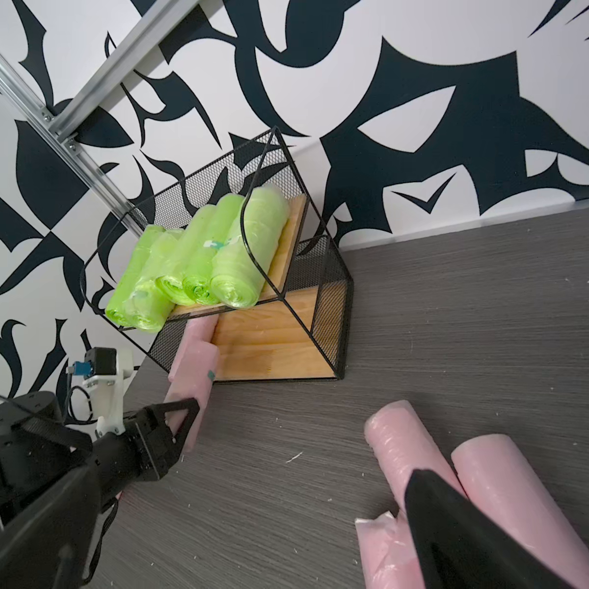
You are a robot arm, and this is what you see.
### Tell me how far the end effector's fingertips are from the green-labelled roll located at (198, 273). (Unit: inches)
11.0 in

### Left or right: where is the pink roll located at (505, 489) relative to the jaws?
right

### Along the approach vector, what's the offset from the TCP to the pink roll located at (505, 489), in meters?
0.096 m

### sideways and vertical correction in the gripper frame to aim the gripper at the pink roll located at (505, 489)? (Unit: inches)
7.1 in right / 5.4 in down

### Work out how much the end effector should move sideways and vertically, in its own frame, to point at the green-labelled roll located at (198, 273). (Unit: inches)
2.6 in left / 1.9 in down

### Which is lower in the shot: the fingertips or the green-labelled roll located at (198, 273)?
the fingertips

